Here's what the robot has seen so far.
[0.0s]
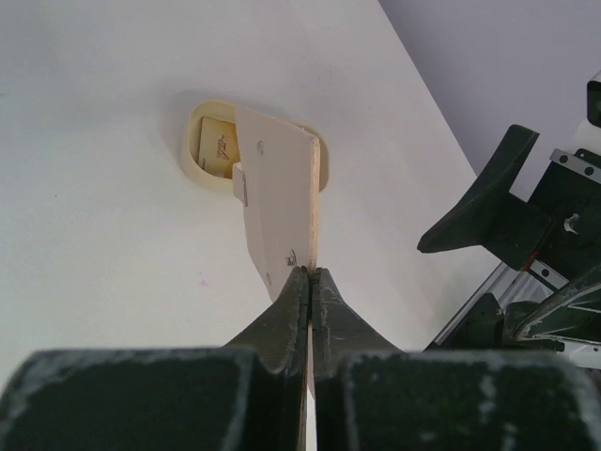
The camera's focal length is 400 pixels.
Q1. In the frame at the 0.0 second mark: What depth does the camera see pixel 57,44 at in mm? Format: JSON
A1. {"estimate_mm": 452}

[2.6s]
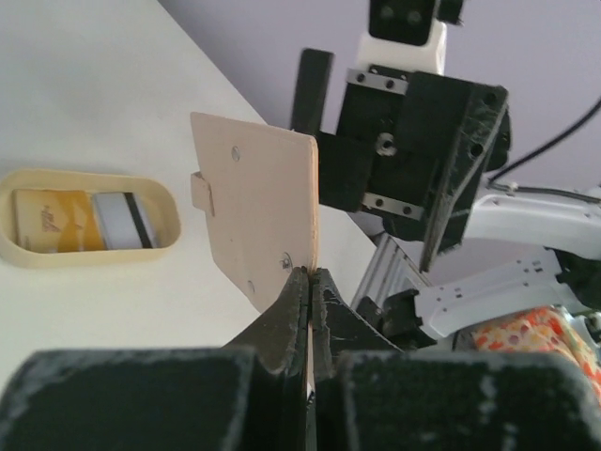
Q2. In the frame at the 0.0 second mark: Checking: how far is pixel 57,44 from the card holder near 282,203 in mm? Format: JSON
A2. {"estimate_mm": 434}

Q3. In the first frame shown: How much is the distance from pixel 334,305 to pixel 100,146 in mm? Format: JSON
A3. {"estimate_mm": 425}

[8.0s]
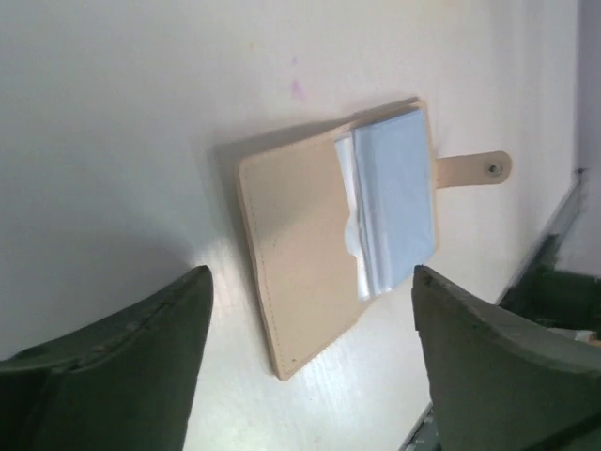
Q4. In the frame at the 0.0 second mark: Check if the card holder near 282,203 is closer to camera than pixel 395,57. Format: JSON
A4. {"estimate": true}

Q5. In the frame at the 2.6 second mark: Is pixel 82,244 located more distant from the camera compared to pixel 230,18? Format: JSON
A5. {"estimate": false}

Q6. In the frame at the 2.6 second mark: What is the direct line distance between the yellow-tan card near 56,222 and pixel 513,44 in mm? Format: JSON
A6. {"estimate_mm": 701}

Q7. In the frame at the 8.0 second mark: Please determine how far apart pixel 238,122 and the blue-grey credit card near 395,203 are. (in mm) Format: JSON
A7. {"estimate_mm": 122}

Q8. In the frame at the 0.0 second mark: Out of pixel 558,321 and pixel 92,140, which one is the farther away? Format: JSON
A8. {"estimate": "pixel 92,140"}

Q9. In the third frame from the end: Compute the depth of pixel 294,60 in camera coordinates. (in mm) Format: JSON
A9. {"estimate_mm": 622}

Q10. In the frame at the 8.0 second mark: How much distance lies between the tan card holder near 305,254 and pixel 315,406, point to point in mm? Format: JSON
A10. {"estimate_mm": 85}

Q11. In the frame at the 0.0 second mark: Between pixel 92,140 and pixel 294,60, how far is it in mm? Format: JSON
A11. {"estimate_mm": 323}

